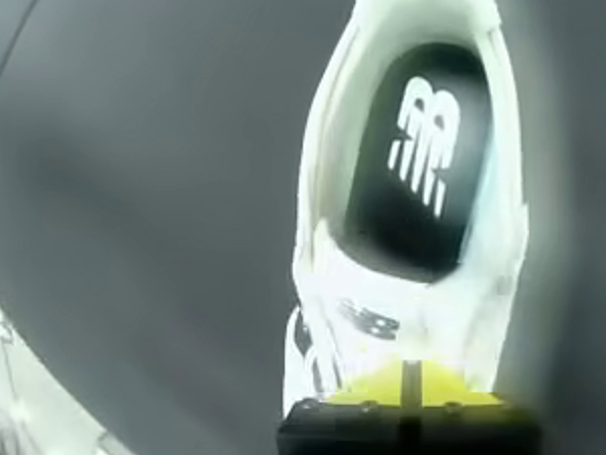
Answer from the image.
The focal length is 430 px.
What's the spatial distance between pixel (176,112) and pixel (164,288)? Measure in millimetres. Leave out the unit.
115

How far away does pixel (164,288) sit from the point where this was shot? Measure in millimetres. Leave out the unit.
275

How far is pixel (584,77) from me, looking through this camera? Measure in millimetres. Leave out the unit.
196

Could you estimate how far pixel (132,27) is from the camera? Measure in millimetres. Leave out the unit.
294

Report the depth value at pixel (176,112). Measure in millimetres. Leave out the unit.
275

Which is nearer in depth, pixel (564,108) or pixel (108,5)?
pixel (564,108)

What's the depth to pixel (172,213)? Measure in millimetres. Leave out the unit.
274

